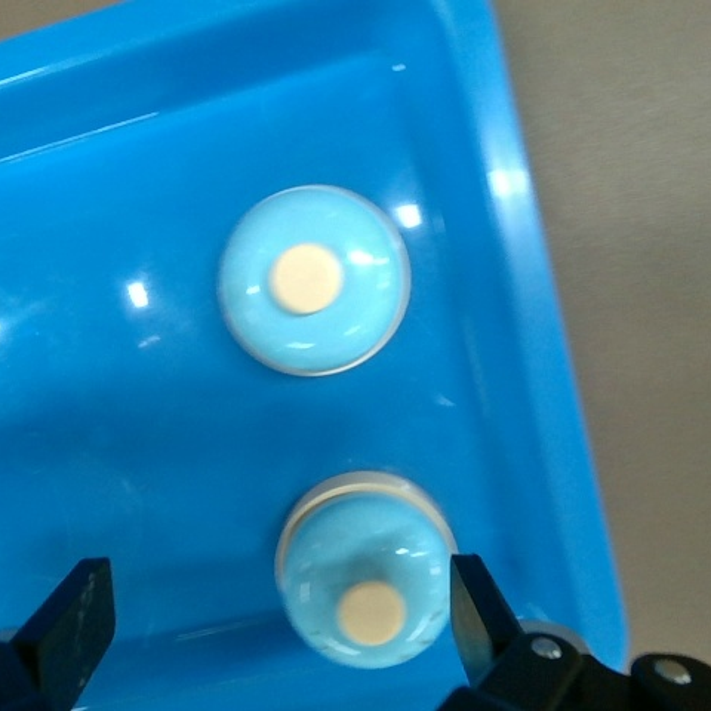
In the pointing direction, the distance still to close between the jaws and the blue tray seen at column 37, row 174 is 6.2 cm.
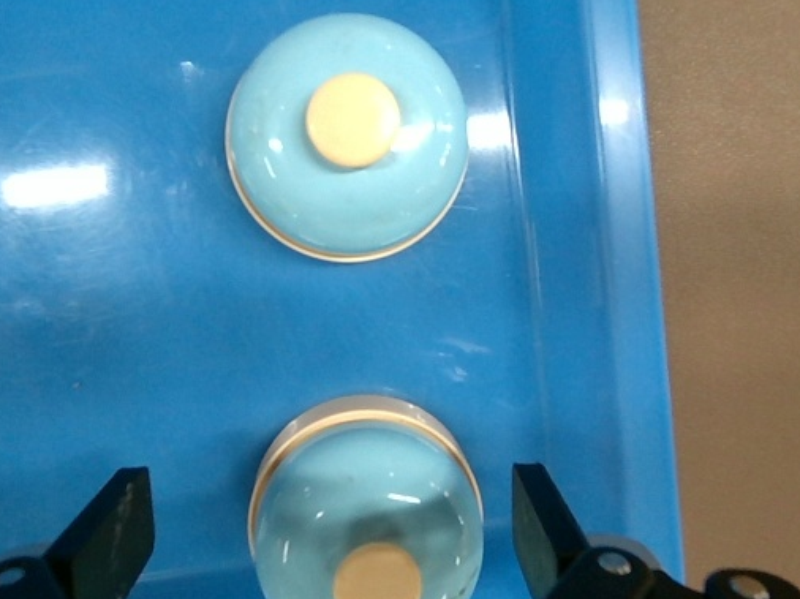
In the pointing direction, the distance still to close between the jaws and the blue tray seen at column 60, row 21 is 1.8 cm.
